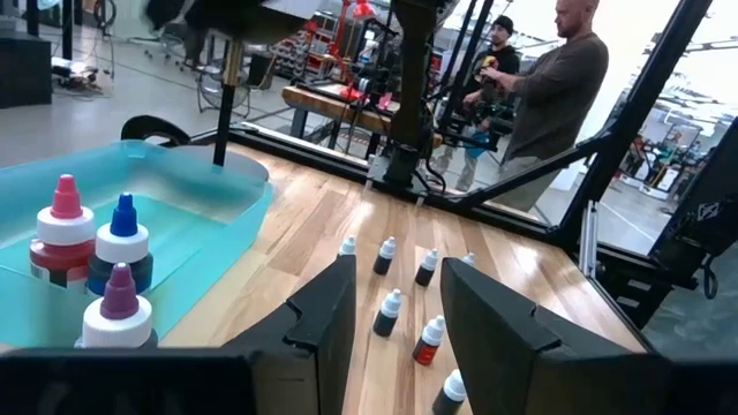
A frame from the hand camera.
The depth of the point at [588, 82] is 1592 millimeters.
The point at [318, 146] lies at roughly 841 millimeters from the camera.
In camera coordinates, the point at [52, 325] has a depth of 232 millimeters.
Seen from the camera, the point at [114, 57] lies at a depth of 4483 millimeters.
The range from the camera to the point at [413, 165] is 741 millimeters.
